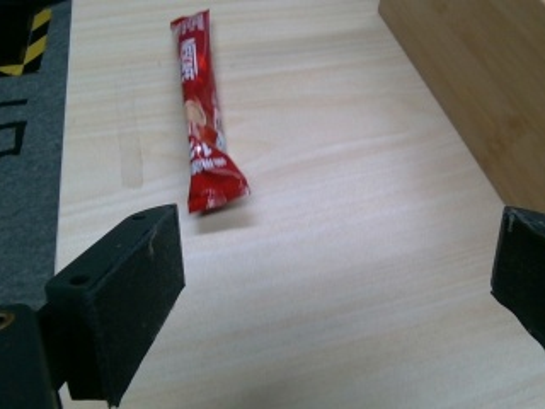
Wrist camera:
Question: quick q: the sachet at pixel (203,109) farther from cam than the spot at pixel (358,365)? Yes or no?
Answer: yes

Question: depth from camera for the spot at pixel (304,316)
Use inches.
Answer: 5.6 inches

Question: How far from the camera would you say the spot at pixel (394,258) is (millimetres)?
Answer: 152 millimetres

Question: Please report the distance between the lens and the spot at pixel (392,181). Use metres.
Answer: 0.172 metres

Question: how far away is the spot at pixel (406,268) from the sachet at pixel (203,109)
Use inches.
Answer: 4.6 inches

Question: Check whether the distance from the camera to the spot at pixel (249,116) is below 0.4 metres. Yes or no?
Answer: yes

